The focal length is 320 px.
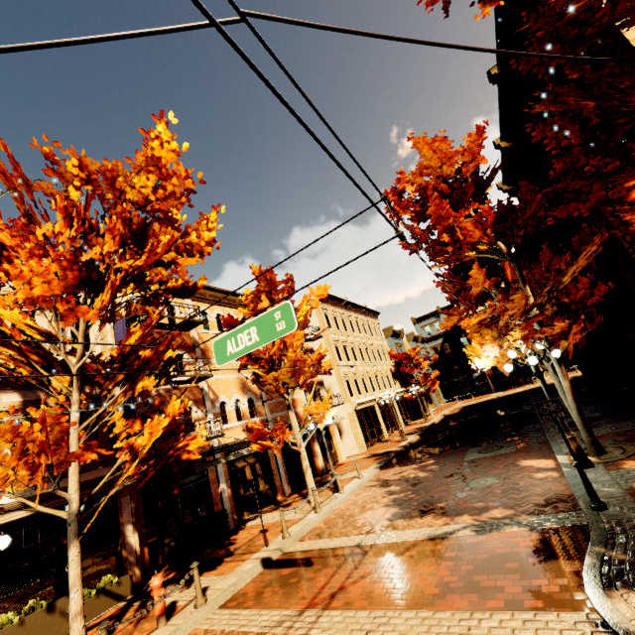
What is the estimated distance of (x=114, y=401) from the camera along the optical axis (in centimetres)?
796

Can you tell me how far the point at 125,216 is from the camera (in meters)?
7.10

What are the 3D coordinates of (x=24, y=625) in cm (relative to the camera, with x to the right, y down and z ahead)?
(-689, 724, 746)

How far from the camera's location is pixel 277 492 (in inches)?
653

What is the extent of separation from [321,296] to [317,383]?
10106 millimetres

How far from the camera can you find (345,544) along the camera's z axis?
863 cm

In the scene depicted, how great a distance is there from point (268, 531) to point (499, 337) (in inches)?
432

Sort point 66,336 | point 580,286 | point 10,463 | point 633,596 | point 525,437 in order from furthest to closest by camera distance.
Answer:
point 525,437
point 66,336
point 580,286
point 10,463
point 633,596

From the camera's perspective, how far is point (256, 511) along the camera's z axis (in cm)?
1524

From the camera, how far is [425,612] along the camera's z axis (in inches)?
200

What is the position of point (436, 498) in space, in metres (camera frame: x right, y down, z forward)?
(3.72, 5.69, 9.97)

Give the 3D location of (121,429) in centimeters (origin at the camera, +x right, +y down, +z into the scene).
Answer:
(-442, 252, 716)

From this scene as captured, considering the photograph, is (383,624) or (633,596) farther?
(383,624)

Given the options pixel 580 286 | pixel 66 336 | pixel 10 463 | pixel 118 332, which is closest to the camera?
pixel 10 463

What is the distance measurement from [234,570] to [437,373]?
30.5m

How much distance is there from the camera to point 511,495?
845 cm

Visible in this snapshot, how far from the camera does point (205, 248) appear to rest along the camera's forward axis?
27.4ft

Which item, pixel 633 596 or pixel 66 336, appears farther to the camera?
pixel 66 336

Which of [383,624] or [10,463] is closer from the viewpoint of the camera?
[383,624]

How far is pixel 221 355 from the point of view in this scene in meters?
5.23

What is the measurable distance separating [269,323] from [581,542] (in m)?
6.68

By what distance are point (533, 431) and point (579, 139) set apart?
13490 millimetres

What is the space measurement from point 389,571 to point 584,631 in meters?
3.56
